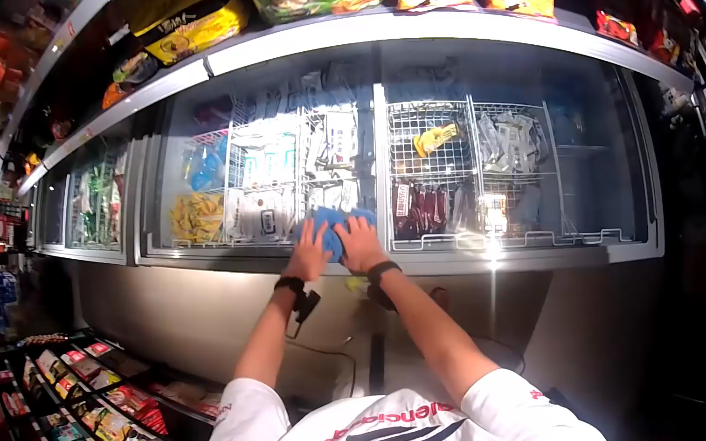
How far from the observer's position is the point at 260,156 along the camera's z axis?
1.052 metres

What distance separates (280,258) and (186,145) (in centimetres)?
72.8

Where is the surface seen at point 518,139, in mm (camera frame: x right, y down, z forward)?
(571, -288, 850)

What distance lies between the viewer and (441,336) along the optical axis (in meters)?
0.339

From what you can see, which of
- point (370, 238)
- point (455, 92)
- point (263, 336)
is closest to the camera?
point (263, 336)

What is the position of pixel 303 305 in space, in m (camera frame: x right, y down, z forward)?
(-0.102, 0.171, 0.558)

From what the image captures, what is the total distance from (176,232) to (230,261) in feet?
1.250

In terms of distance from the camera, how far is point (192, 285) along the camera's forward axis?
1.574 metres

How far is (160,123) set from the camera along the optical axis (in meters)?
0.924

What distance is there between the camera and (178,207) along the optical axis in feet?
3.342

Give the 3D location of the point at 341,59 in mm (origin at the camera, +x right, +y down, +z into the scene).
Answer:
(-41, -543, 858)

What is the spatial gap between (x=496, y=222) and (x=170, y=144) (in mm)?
1336

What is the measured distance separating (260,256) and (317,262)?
0.284 meters

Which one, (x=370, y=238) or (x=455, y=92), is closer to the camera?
(x=370, y=238)

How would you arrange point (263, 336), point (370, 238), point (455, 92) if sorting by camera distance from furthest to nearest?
point (455, 92) → point (370, 238) → point (263, 336)

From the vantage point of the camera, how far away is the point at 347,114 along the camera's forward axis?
3.062 feet

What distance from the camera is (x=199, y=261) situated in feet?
2.760

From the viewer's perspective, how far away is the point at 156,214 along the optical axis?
912 millimetres

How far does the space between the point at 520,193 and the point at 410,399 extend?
0.866 meters

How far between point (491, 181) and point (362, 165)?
459 mm

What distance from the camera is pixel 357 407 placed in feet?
1.175
